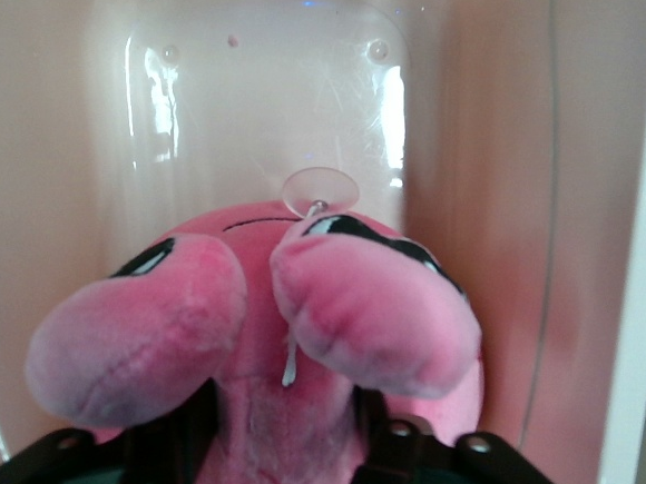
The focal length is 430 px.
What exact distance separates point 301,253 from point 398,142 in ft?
0.466

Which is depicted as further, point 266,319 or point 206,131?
point 206,131

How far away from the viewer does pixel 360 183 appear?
0.249 metres

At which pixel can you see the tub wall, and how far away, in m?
[61,132], 0.203 m

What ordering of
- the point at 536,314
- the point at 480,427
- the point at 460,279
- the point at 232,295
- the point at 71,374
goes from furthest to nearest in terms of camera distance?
1. the point at 460,279
2. the point at 480,427
3. the point at 536,314
4. the point at 232,295
5. the point at 71,374

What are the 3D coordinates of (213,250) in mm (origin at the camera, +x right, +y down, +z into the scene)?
(-34, 3, 133)

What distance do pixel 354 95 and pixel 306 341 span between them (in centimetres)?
16.7

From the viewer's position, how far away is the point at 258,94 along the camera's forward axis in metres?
0.238

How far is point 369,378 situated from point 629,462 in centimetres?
8.6

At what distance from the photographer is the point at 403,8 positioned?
0.750 feet

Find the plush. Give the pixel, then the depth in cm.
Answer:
(296, 300), 11.8 cm

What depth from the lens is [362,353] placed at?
0.111 metres

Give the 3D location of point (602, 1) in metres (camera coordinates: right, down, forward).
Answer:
(0.079, -0.068, 0.121)

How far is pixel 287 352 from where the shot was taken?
13.2cm

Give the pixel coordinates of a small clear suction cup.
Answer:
[319,188]

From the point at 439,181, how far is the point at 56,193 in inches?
7.83

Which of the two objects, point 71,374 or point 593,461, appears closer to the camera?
point 71,374

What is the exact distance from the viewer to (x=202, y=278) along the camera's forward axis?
121 millimetres

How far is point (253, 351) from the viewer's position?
5.21 inches

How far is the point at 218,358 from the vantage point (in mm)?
117
